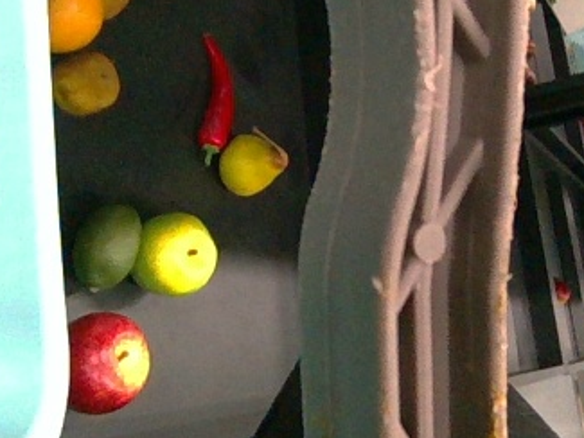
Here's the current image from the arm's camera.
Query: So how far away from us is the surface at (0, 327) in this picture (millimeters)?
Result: The surface at (0, 327) sits about 244 mm away.
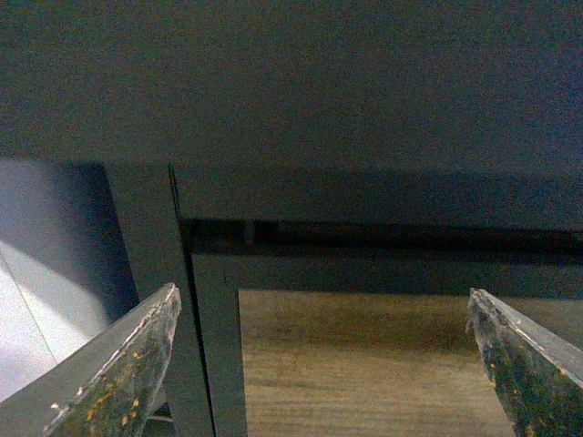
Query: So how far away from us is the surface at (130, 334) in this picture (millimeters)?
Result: The surface at (130, 334) sits about 76 mm away.
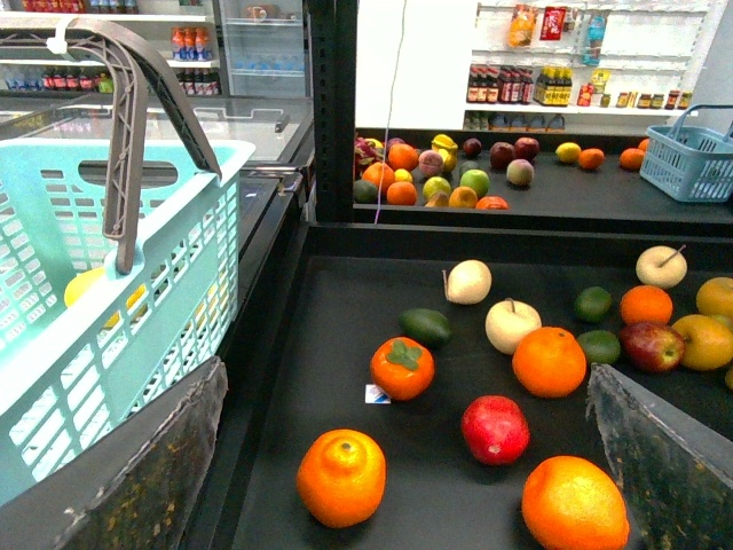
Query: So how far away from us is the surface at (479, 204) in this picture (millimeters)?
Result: The surface at (479, 204) sits about 1146 mm away.
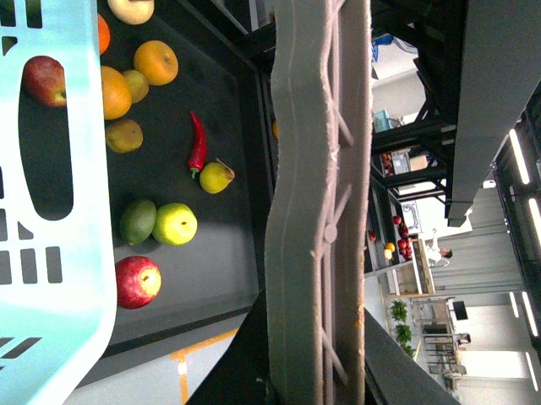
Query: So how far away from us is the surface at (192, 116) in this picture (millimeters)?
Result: The surface at (192, 116) sits about 785 mm away.
